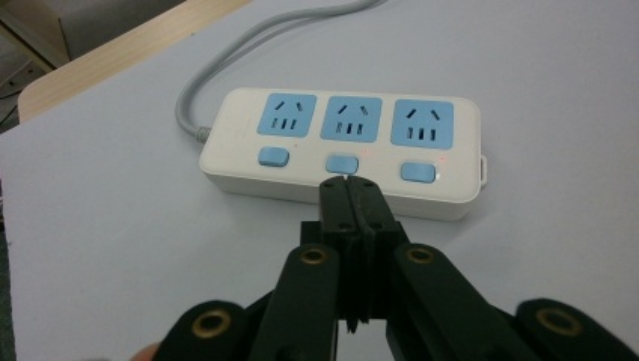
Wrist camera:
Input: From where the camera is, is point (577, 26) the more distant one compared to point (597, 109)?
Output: yes
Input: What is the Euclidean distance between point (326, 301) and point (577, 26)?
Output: 311mm
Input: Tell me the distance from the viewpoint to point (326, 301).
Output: 59mm
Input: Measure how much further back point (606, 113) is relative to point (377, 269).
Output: 133mm
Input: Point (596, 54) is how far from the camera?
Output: 236mm
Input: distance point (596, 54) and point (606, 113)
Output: 55mm
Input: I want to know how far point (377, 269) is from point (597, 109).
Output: 229mm
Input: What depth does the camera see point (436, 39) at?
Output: 265mm
